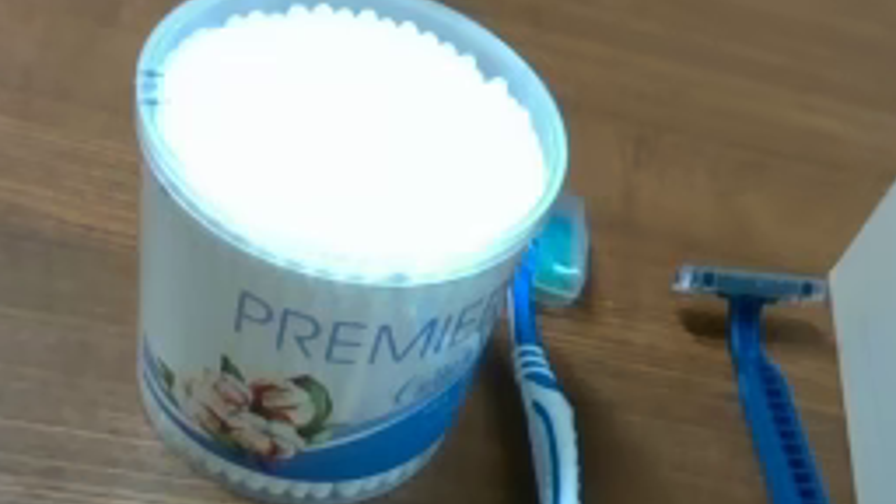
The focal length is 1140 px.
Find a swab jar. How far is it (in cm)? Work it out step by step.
Position in the image: (348, 127)
Edges: (141, 241), (530, 241)
Apparent size = 530 - 141 = 389 px
True size: about 7.1 cm
Distance from the camera = focal length * true size / apparent size = 1140 * 7.1 / 389 = 20.8 cm
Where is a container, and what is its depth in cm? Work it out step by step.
Position in the image: (309, 355)
Edges: (141, 241), (530, 241)
Apparent size = 530 - 141 = 389 px
True size: about 7.1 cm
Distance from the camera = focal length * true size / apparent size = 1140 * 7.1 / 389 = 20.8 cm
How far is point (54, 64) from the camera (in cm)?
31.7
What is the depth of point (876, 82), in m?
0.43
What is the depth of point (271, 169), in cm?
19.8
